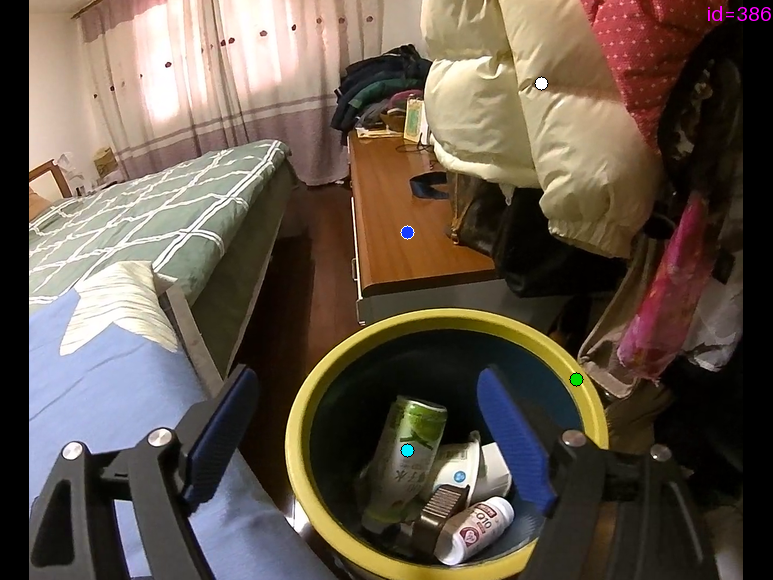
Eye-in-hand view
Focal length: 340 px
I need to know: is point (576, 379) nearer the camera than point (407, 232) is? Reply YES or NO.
YES.
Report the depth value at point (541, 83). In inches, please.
Somewhere near 7.9 inches.
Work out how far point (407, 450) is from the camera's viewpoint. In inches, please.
Around 11.8 inches.
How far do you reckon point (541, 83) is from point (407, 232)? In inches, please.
~22.0 inches
